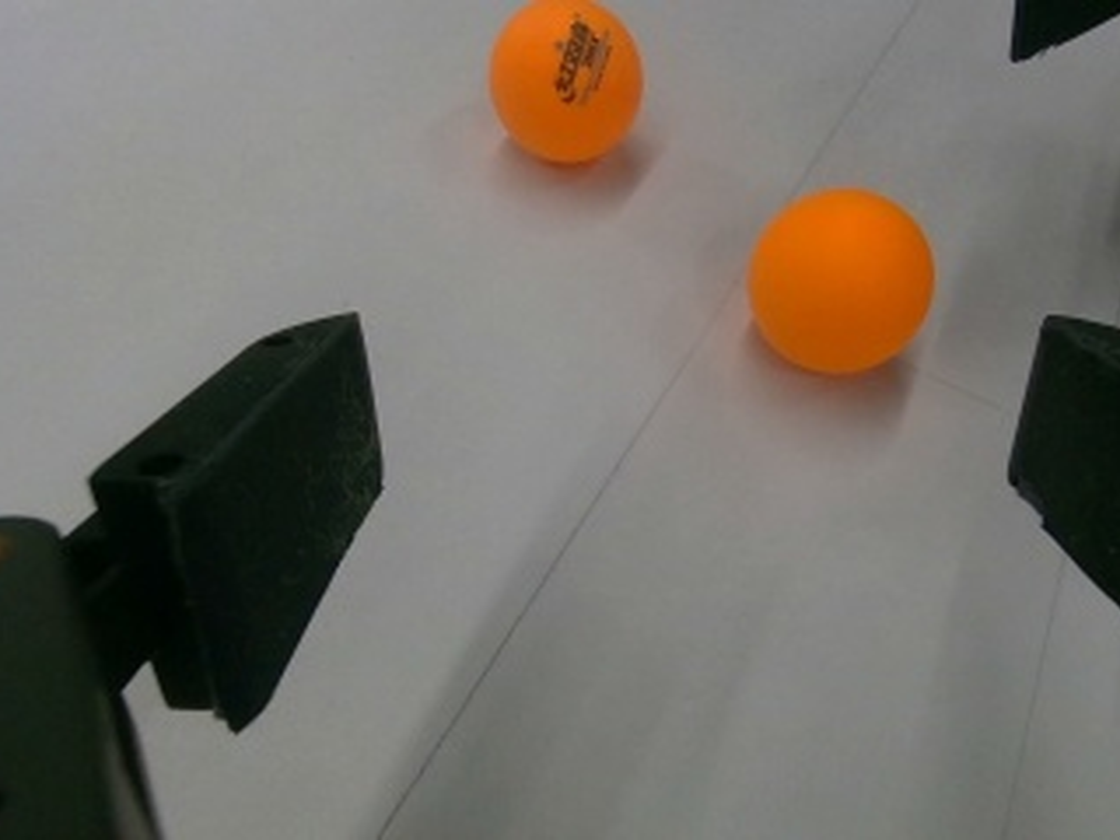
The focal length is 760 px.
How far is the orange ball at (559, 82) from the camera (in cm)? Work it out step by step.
Real span ~ 3.7 cm
Opposite edges: (491, 82), (642, 82)
Span in the image = 642 - 491 = 151 px
Depth = focal length * real span / span in the image = 760 * 3.7 / 151 = 18.6 cm
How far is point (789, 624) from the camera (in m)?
0.146
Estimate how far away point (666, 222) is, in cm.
20.4
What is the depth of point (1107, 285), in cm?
21.0
